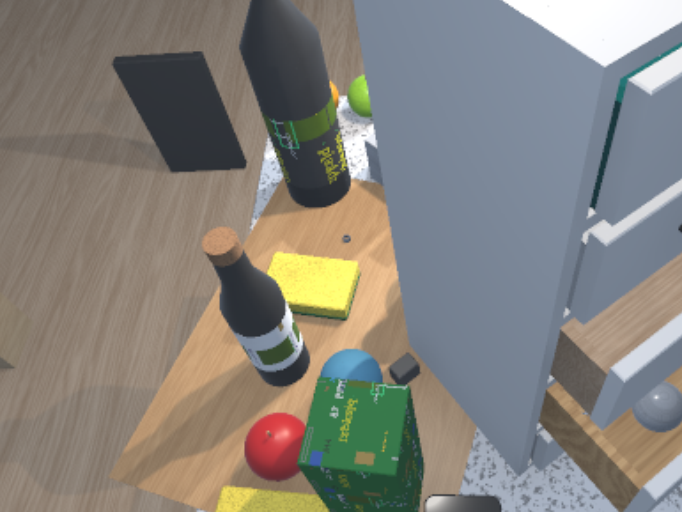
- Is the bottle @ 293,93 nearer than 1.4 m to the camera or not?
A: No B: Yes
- B: Yes
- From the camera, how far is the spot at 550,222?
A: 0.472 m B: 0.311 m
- B: 0.311 m
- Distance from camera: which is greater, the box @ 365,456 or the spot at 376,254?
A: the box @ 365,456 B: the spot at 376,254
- B: the spot at 376,254
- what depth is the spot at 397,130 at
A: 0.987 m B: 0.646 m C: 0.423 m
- C: 0.423 m
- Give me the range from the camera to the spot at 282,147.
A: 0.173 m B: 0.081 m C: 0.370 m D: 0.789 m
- D: 0.789 m
